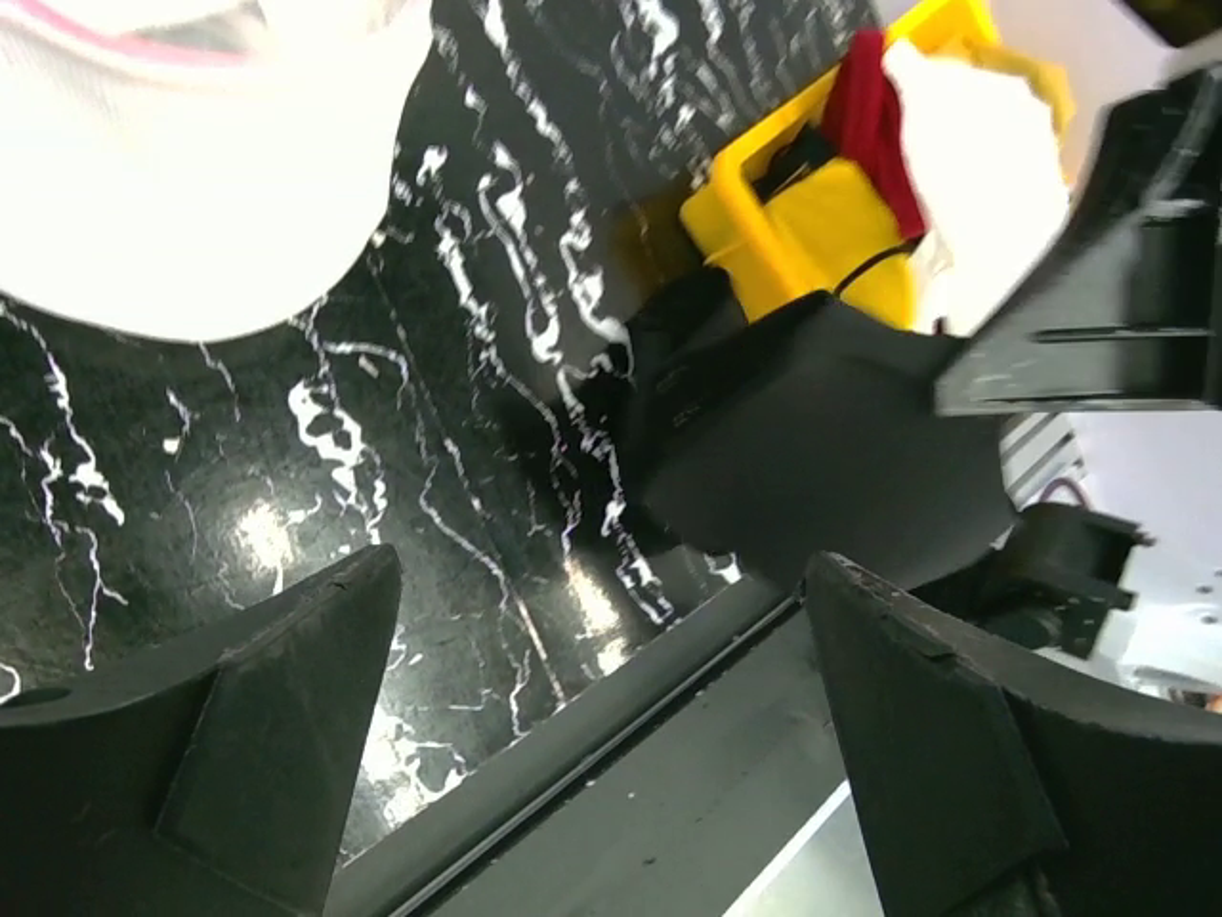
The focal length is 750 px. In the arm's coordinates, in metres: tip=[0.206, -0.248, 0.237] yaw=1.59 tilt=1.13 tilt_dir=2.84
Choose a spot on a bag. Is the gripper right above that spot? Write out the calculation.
Bag: at (193, 170)
Going straight down, the gripper lands at: (329, 574)
Error right in the picture ≈ -0.074 m
Error up in the picture ≈ 0.128 m
Picture right, in the arm's axes = (cos(yaw), sin(yaw)) = (cos(1.59), sin(1.59)) = (-0.019, 1.000)
Picture up, in the arm's axes = (-sin(yaw), cos(yaw)) = (-1.000, -0.019)
Move = error right * picture right + error up * picture up = -0.074 * (-0.019, 1.000) + 0.128 * (-1.000, -0.019) = (-0.127, -0.076) m
New position = tip + move = (0.206, -0.248) + (-0.127, -0.076) = (0.079, -0.324) m
Distance to move = sqrt((-0.127)^2 + (-0.076)^2) = 0.148 m
Lined up (within 0.02 m)? 0.148 >= 0.02, so no
